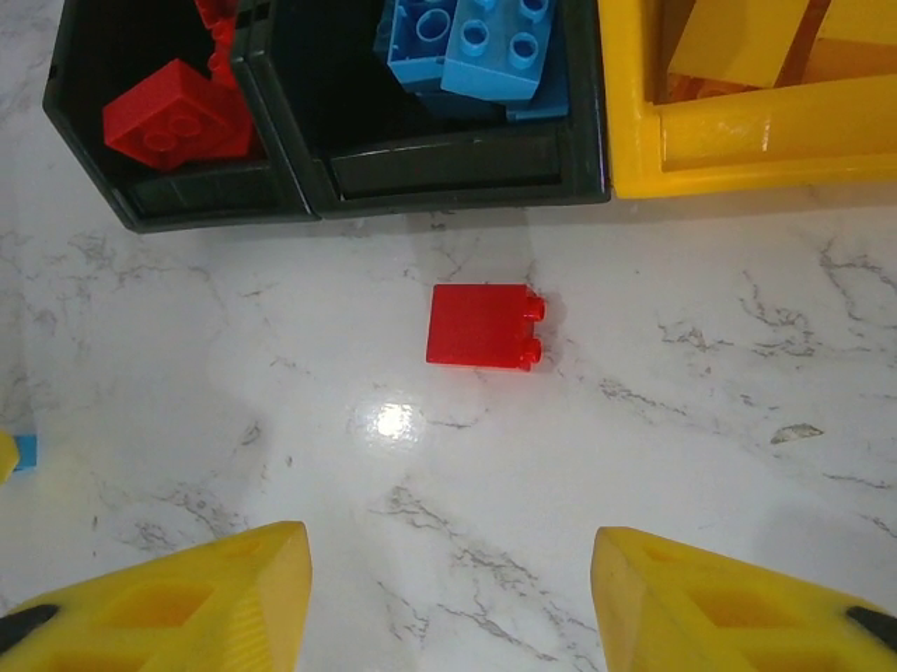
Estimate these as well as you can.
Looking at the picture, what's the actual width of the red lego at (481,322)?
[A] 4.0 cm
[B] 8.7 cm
A
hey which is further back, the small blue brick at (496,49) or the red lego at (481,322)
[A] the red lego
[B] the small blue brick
A
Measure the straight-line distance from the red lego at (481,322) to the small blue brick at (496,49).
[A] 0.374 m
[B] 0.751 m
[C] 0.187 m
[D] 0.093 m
D
